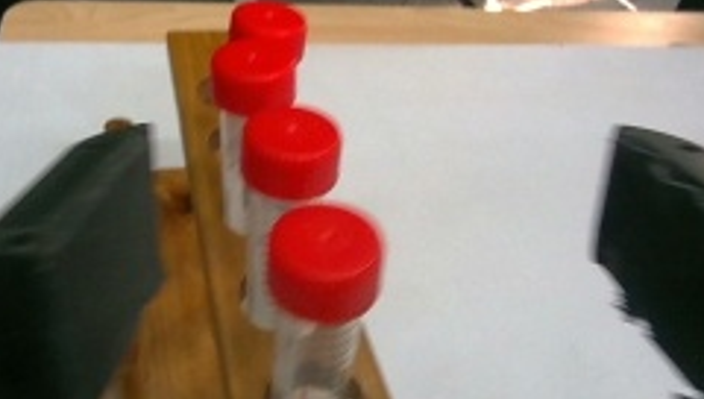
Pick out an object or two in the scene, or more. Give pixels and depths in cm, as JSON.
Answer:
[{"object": "rack", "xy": [174, 379], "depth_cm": 21.4}]

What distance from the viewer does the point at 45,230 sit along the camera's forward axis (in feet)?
0.22

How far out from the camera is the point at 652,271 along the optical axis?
0.287 feet

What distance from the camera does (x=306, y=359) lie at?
11.9 cm

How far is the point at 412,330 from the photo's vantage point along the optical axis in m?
0.27

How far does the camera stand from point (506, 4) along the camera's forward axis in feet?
6.56

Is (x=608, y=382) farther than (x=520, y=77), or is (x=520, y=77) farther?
(x=520, y=77)

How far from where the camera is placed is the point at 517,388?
0.833 feet

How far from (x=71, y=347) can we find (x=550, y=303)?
0.822 ft

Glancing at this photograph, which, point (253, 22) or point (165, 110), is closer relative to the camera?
point (253, 22)

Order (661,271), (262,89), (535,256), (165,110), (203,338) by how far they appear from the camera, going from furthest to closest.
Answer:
(165,110) → (535,256) → (203,338) → (262,89) → (661,271)

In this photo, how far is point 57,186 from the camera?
0.254 ft

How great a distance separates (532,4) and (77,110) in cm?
194.1

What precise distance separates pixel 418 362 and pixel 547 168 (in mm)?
158

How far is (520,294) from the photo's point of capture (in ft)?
0.95

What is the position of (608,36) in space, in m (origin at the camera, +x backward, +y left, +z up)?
(-0.550, -0.221, 0.141)

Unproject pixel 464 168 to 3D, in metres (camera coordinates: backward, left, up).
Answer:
(-0.350, -0.061, 0.017)

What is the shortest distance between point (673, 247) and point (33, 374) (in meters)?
0.08
